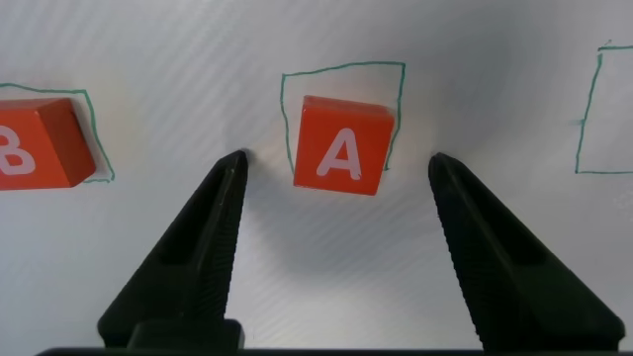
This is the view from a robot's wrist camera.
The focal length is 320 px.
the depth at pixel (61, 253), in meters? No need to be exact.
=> 0.14 metres.
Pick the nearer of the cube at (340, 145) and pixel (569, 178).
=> The cube at (340, 145).
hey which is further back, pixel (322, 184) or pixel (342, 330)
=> Pixel (342, 330).
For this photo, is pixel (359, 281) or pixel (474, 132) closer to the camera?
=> Pixel (474, 132).
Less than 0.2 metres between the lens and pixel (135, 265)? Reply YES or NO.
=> YES.
